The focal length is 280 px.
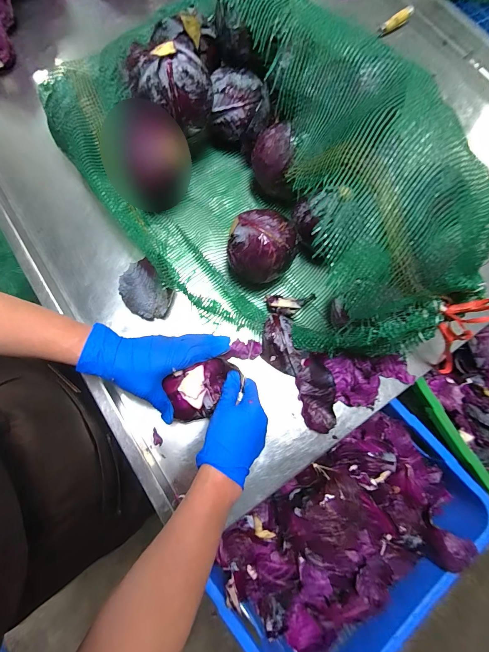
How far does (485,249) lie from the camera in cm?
41.3

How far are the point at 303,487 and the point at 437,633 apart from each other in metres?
1.227

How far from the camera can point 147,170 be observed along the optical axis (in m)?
0.442

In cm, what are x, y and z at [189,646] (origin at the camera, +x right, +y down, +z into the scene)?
(-22.1, 121.5, 110.1)

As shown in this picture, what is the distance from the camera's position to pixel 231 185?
0.566 meters

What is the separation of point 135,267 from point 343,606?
840 mm

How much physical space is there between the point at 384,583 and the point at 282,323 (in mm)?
624

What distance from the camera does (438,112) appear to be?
1.342 ft

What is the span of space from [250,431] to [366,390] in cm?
21.6

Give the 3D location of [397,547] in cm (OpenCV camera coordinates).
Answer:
(32.5, 47.9, 66.4)

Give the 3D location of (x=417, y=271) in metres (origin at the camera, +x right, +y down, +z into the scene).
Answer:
(0.262, -0.088, 0.462)

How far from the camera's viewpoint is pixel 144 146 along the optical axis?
1.359 ft

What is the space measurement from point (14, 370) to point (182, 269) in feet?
0.985

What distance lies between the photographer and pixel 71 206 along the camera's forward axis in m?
0.513

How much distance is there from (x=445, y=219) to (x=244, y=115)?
1.245 ft

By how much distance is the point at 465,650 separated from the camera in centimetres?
114.3

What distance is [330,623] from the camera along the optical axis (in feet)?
2.137

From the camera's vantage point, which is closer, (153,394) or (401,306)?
(153,394)

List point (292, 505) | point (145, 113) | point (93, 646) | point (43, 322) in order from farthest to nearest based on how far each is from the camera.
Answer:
1. point (292, 505)
2. point (145, 113)
3. point (43, 322)
4. point (93, 646)

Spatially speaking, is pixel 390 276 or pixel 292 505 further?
pixel 292 505

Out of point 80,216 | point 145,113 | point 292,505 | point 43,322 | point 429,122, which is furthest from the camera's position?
point 292,505

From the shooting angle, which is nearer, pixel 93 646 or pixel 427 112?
pixel 93 646

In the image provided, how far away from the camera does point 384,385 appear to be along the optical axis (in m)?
0.520
